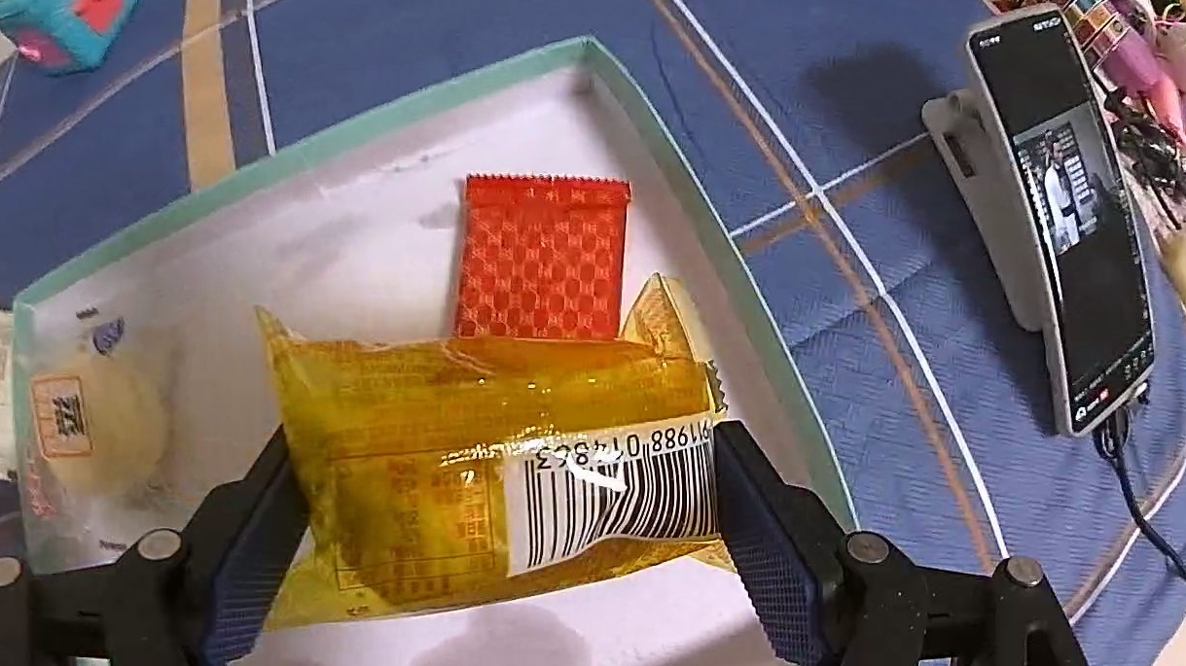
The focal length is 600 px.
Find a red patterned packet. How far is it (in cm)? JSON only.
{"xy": [546, 255], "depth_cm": 20.6}
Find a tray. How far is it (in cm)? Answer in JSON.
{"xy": [322, 153], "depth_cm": 22.3}
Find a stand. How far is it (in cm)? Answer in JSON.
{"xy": [992, 214], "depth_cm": 19.0}
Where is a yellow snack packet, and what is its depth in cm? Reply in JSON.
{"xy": [487, 454], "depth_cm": 9.1}
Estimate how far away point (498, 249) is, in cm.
21.0
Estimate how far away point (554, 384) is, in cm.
10.2
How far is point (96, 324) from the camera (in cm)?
23.1
